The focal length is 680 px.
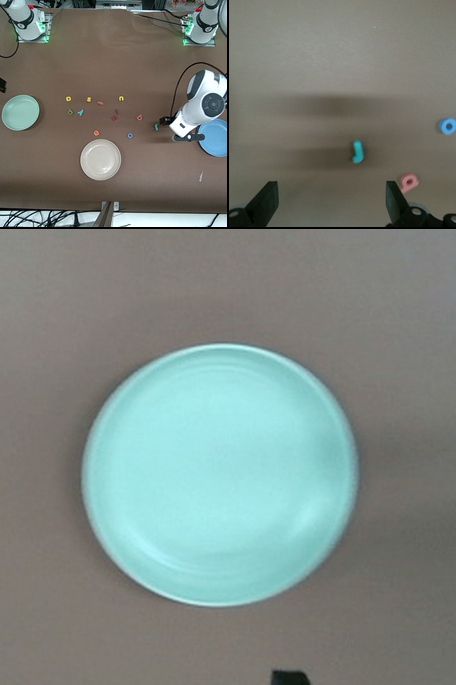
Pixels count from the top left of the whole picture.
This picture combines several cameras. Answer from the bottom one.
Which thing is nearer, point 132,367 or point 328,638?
point 132,367

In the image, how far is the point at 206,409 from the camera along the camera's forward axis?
1.702ft

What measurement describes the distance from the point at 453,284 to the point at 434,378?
7.0 cm

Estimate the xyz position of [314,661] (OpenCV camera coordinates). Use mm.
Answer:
(68, 166, 574)

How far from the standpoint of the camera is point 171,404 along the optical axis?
0.513 m

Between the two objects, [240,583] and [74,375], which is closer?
[74,375]

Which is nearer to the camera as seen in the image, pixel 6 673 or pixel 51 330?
pixel 51 330

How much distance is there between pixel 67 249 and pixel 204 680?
1.177 feet

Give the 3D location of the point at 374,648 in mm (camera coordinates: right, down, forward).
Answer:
(115, 155, 579)

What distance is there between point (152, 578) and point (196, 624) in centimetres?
6.0

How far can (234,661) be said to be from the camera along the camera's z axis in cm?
56.5

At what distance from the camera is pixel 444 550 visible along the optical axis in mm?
570

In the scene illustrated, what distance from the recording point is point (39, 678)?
0.547 meters

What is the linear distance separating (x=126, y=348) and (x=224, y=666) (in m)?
0.269

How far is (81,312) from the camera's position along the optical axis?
49.6 centimetres

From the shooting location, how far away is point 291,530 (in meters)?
0.543

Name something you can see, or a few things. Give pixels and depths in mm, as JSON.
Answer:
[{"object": "green plate", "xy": [221, 476], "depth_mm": 531}]

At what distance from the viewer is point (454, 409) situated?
0.550m
